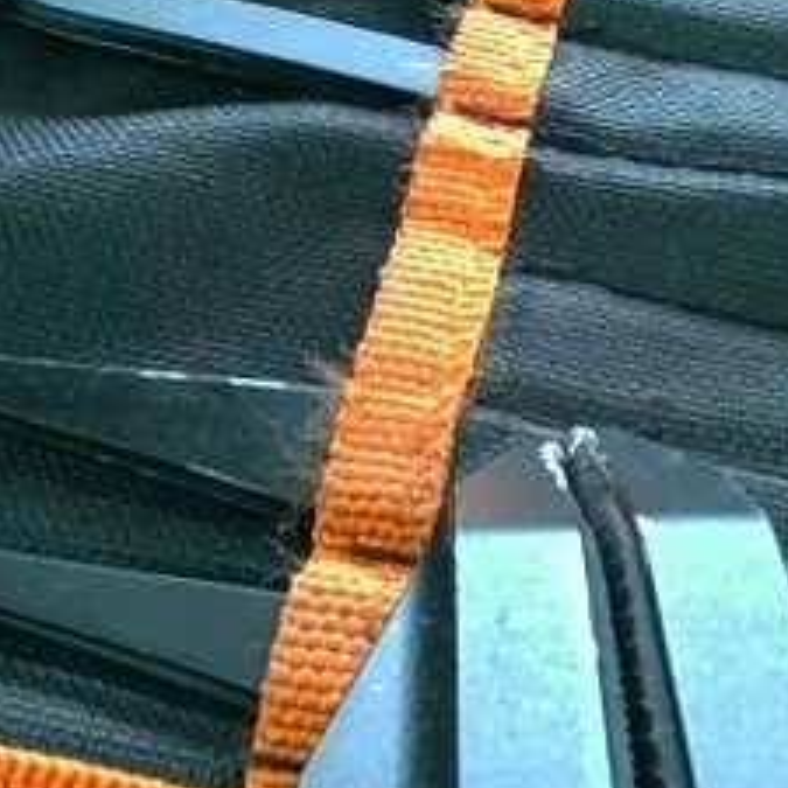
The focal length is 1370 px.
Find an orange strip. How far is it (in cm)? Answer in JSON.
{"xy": [394, 432], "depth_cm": 11.4}
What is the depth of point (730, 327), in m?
0.125
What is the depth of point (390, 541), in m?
0.109
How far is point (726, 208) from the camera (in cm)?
12.8
